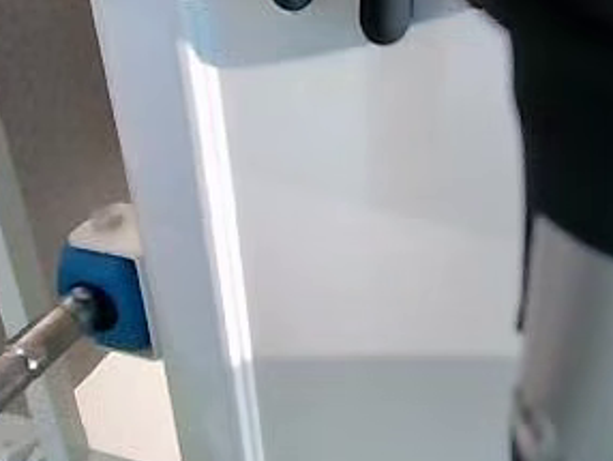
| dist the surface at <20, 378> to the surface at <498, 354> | 6.8 inches |
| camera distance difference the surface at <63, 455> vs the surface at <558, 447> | 15.7 inches |
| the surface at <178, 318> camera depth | 9.8 inches |
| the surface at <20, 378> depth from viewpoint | 10.0 inches |
